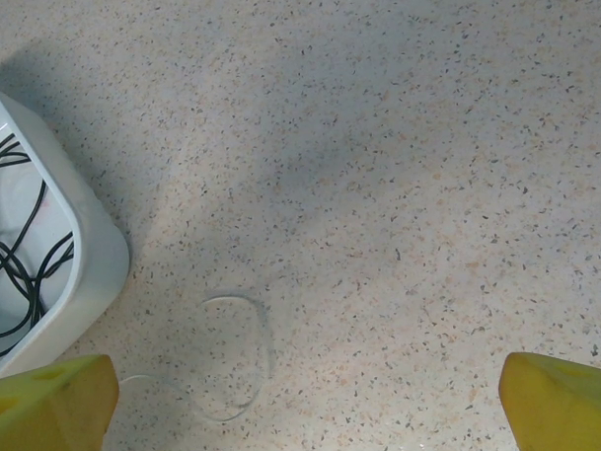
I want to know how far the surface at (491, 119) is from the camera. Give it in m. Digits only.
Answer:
0.249
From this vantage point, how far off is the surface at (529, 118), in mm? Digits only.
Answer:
243
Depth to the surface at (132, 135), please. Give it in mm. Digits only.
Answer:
329
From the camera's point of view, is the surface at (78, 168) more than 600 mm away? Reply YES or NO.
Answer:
NO
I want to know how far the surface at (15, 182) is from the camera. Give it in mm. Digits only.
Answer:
351
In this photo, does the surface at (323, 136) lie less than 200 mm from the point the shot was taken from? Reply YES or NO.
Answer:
NO
